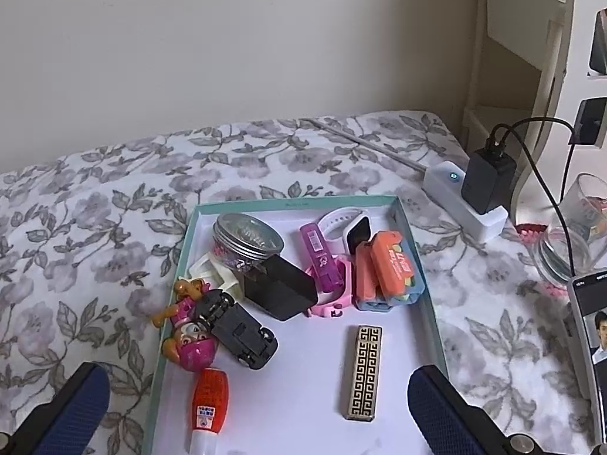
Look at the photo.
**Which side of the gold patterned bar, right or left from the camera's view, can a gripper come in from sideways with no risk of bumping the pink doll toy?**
Right

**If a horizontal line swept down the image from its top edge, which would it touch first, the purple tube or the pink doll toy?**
The purple tube

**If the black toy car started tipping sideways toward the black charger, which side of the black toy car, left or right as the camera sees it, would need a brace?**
Right

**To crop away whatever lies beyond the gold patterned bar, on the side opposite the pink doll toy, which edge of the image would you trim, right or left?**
Right

